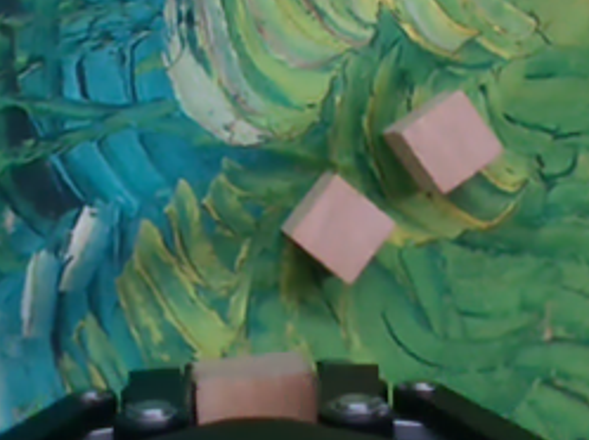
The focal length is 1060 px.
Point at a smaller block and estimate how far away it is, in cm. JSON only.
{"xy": [445, 145], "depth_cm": 27.4}
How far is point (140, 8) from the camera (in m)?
0.284
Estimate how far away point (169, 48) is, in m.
0.284
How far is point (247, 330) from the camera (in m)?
0.284
